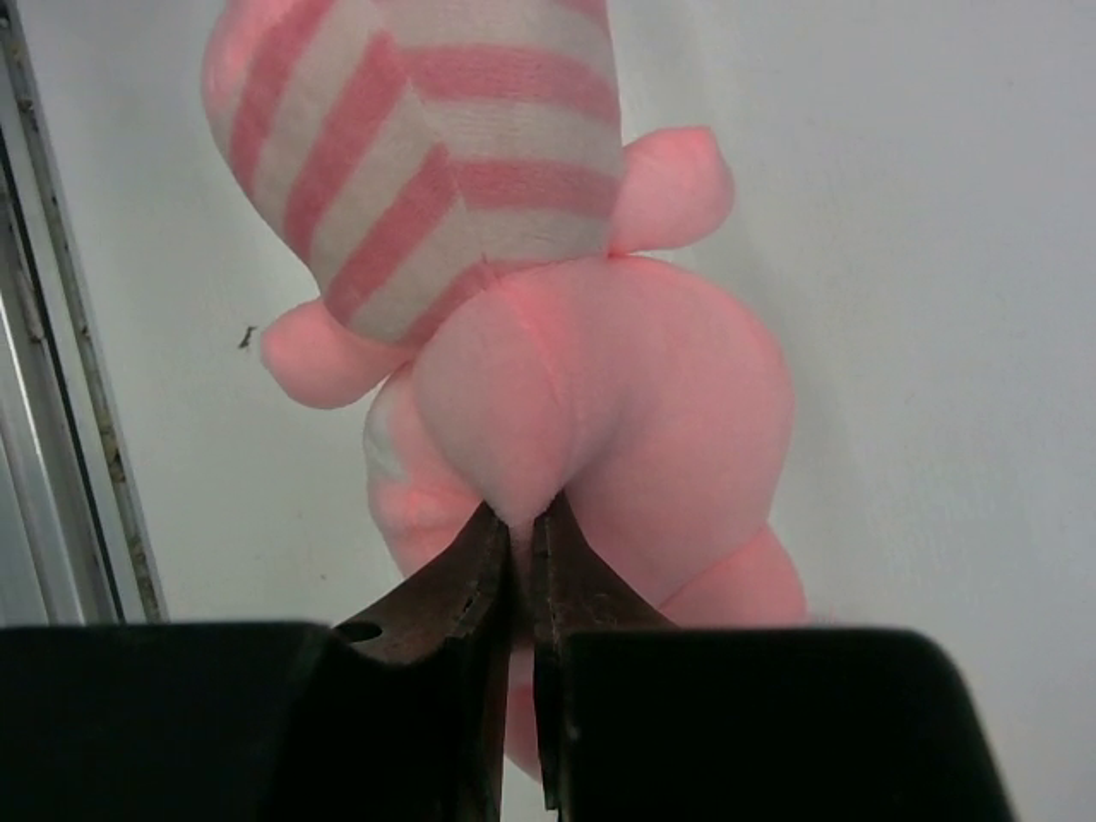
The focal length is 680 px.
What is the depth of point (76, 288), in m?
0.317
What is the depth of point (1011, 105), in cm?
28.2
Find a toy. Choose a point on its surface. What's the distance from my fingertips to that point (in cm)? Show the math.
Where the fingertips would meet: pixel (527, 503), depth ≈ 14.9 cm
Toy: pixel (514, 257), depth ≈ 12.7 cm
Ahead = object depth - fingertip depth = 12.7 - 14.9 = -2.2 cm
Right of the fingertips ≈ -0.2 cm
Down from the fingertips ≈ -4.9 cm
Total distance = √(ahead² + right² + down²) = √((-2.2)² + (-0.2)² + (-4.9)²) = 5.4 cm
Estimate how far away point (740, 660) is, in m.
0.033
